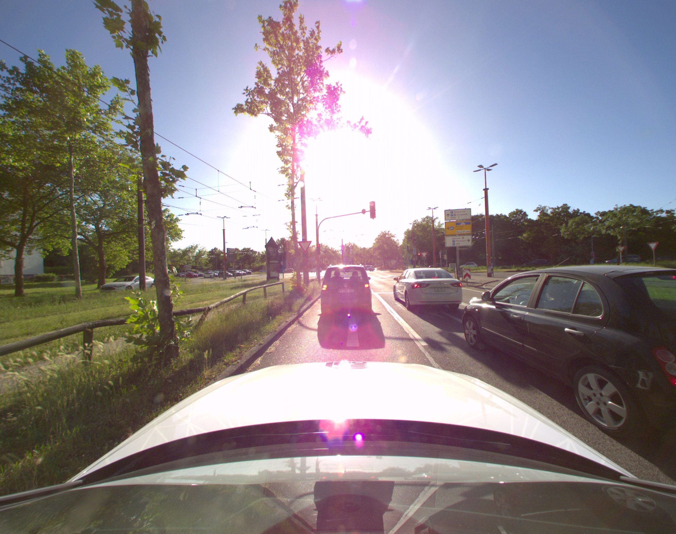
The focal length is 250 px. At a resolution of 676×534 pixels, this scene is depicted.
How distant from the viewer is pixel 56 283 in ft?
110

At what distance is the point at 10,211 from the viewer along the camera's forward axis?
22.0 meters

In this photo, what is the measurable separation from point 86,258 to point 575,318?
165 feet

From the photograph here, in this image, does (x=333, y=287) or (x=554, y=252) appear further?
(x=554, y=252)

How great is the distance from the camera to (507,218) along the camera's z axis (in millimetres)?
66471

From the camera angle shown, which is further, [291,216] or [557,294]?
[291,216]

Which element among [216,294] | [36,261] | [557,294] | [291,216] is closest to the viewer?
[557,294]

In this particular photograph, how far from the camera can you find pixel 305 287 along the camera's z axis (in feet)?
42.2

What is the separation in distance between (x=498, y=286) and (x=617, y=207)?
4282 cm

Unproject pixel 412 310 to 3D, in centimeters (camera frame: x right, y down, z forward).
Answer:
(239, 152, 858)

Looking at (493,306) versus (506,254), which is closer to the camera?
(493,306)

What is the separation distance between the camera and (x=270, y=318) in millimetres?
6739

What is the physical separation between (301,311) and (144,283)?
15662 mm

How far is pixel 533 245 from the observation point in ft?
203

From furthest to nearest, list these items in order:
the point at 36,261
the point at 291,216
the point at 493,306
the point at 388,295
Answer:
1. the point at 36,261
2. the point at 388,295
3. the point at 291,216
4. the point at 493,306

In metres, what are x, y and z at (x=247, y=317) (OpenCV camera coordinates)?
(-2.17, 1.17, 5.77)

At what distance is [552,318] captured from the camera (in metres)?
2.88

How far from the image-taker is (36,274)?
39.4 m

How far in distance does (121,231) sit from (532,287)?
119 ft

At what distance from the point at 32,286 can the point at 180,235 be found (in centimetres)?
1769

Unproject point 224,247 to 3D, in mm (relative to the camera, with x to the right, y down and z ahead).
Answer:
(-23959, -3587, 51406)

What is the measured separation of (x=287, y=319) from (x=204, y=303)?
8.03ft

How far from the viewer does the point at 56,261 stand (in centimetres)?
5401
